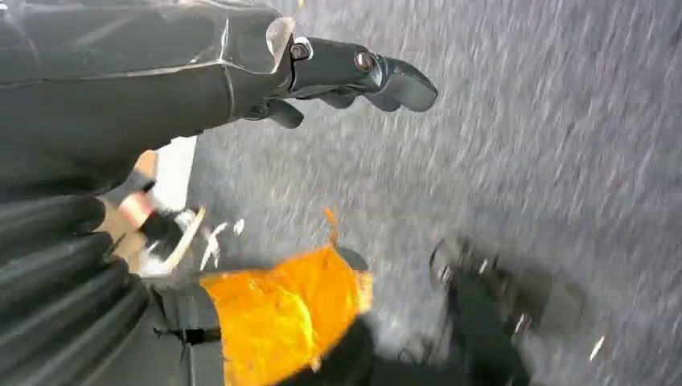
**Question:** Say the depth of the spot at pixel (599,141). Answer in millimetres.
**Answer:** Depth: 317 millimetres.

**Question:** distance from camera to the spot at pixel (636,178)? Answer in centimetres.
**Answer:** Looks like 30.0 centimetres.

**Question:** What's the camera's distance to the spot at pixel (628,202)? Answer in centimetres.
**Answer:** The depth is 30.3 centimetres.

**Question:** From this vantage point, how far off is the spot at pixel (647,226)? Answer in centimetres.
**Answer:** It's roughly 29.6 centimetres from the lens.

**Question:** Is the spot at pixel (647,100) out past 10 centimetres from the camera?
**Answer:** Yes.

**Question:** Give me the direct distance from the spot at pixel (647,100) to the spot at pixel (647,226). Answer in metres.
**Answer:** Roughly 0.108 metres in a straight line.

